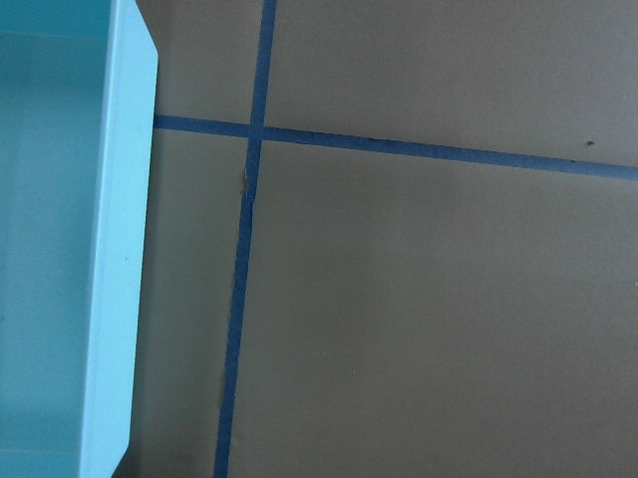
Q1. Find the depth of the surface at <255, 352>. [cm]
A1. 34.7 centimeters

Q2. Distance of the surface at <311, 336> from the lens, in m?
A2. 0.349 meters

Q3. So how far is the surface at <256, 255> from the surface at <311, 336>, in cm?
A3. 7.4 centimeters

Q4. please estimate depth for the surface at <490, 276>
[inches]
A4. 14.1 inches

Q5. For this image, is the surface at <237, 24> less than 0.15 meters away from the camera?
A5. no

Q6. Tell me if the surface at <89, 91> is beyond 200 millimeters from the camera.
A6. yes

